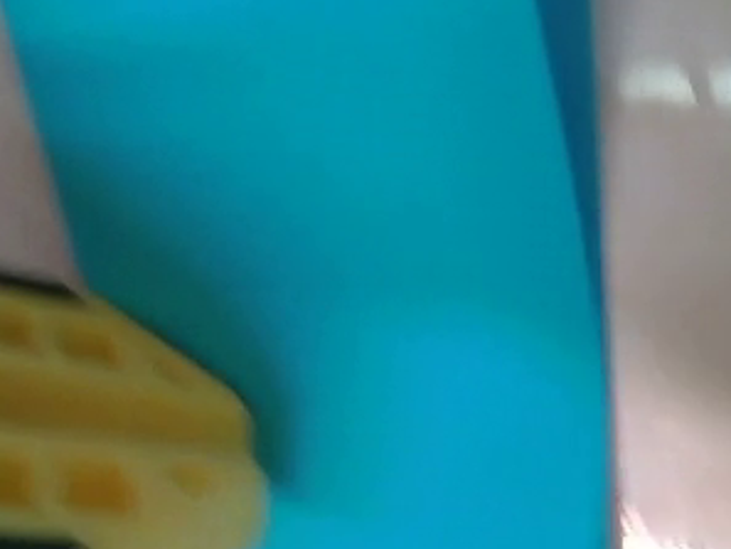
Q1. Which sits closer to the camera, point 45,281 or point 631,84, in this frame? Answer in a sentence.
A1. Point 631,84 sits closer.

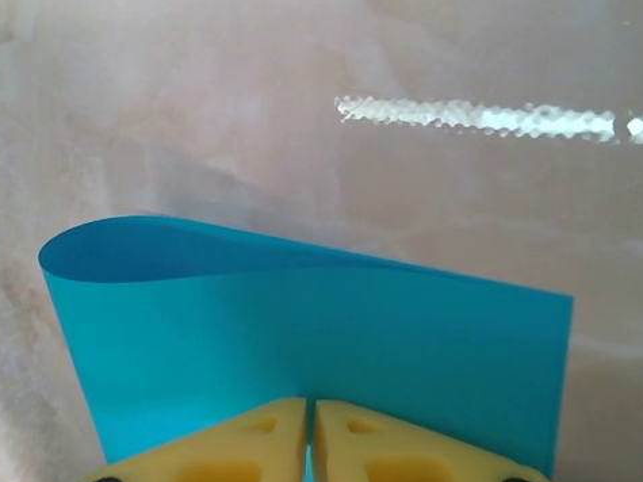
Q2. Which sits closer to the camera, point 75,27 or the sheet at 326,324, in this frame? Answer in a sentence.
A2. The sheet at 326,324 sits closer.

